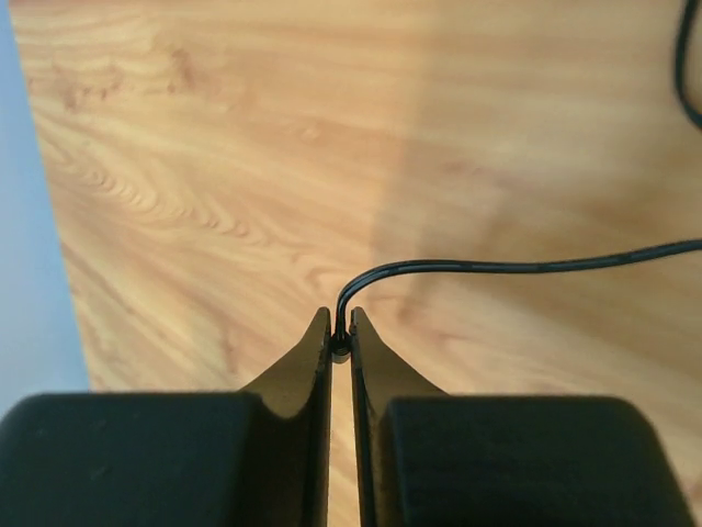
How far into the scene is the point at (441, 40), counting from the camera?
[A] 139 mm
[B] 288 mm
[A]
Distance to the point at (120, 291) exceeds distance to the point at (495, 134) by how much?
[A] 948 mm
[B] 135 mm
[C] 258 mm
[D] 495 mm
[C]
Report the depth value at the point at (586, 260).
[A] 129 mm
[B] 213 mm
[A]
